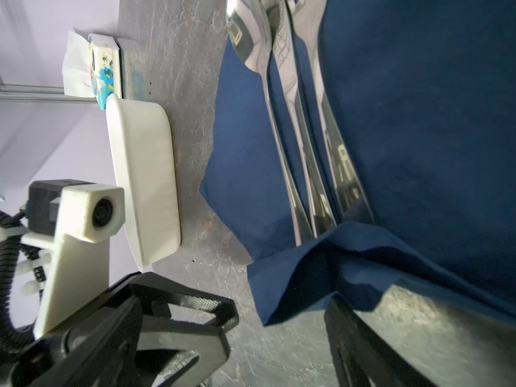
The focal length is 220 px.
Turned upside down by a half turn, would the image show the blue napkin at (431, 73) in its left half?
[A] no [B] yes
[B] yes
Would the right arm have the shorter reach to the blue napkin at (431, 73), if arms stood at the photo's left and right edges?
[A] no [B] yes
[B] yes
